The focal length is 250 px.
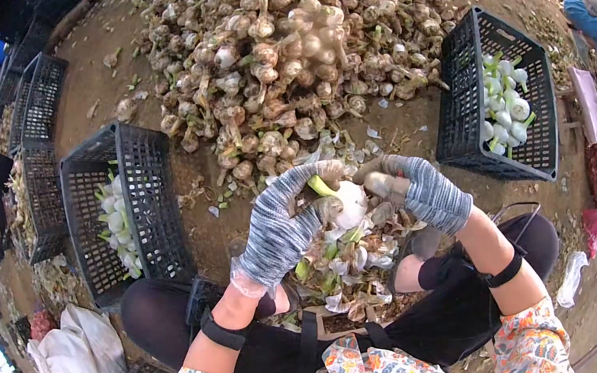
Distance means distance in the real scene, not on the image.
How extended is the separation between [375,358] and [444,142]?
567 mm

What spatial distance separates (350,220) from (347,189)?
35 mm

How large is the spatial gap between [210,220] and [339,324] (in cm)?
47.2

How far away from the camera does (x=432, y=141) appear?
63.0cm

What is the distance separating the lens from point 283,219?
23.4 cm

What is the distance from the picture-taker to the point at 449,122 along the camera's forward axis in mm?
572

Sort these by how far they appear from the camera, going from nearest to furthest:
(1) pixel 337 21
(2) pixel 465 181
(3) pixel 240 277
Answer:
(3) pixel 240 277 → (1) pixel 337 21 → (2) pixel 465 181

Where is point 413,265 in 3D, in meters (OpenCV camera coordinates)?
(0.279, 0.192, 0.535)

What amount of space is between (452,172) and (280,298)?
1.937ft

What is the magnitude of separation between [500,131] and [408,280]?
19.67 inches

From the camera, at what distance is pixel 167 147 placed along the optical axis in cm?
65.3

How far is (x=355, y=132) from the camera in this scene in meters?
0.64

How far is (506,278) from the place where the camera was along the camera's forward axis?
8.14 inches

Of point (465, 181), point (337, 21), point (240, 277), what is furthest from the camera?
point (465, 181)

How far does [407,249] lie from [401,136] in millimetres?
312

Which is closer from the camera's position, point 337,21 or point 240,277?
point 240,277

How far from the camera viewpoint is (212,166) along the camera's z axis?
668 millimetres

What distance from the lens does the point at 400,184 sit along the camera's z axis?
0.24 meters

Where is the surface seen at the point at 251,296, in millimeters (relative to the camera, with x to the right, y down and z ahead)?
(-51, 112, 234)

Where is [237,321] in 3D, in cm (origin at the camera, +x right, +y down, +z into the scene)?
(-7.3, 14.8, 24.2)

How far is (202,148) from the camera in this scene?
67.1 cm

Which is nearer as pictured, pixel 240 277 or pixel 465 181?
pixel 240 277

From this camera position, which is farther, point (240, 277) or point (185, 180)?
point (185, 180)
